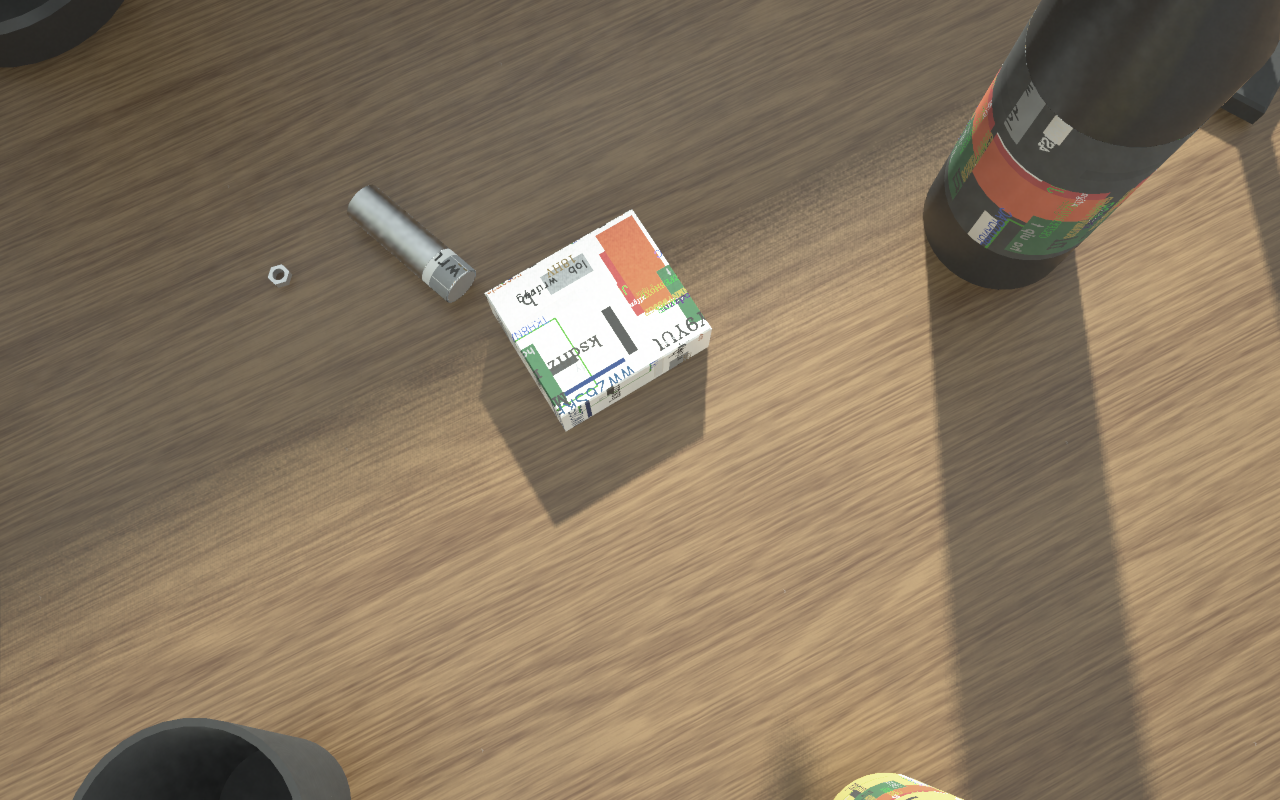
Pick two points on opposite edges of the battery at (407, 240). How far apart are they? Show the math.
Actual size: about 7.4 cm
Edges: (354, 195), (466, 290)
Apparent size = sqrt((466 - 354)^2 + (290 - 195)^2) = 147 px
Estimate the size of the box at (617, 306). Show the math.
Actual size: about 8.4 cm
Edges: (524, 363), (674, 273)
Apparent size = sqrt((674 - 524)^2 + (363 - 273)^2) = 175 px
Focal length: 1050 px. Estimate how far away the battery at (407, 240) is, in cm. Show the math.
Depth = focal length * actual size / apparent size = 1050 * 7.4 / 147 = 52.9 cm
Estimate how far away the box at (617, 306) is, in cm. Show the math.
Depth = focal length * actual size / apparent size = 1050 * 8.4 / 175 = 50.4 cm
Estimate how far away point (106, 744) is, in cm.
47.8
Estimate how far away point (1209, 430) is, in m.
0.512
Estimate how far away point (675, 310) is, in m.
0.497
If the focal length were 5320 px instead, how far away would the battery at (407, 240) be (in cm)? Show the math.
Depth = focal length * actual size / apparent size = 5320 * 7.4 / 147 = 267.8 cm
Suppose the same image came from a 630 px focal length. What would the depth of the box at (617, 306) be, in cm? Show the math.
Depth = focal length * actual size / apparent size = 630 * 8.4 / 175 = 30.2 cm
